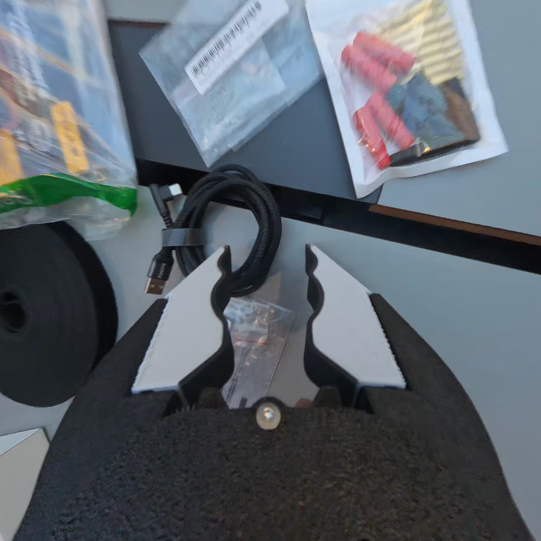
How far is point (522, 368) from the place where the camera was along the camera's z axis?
0.135 metres

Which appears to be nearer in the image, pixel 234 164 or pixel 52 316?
pixel 234 164

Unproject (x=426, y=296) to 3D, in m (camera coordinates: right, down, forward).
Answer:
(0.098, 0.016, 0.143)

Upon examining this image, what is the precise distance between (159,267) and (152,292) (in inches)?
0.78

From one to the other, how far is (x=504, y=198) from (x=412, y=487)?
0.521 ft

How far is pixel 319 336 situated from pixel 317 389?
4.54 inches

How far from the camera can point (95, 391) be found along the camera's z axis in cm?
6.0

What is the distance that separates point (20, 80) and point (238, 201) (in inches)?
7.02

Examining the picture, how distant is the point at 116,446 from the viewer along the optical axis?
4.9cm

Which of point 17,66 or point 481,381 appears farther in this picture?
point 17,66

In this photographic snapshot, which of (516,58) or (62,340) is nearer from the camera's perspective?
(516,58)

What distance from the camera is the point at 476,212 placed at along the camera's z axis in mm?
132

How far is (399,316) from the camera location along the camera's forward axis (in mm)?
84

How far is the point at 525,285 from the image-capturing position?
130 mm

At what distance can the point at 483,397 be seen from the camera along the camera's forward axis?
0.468 ft

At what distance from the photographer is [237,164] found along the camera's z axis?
14.8cm

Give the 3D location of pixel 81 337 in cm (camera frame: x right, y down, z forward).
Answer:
(-16.0, 5.7, 19.2)
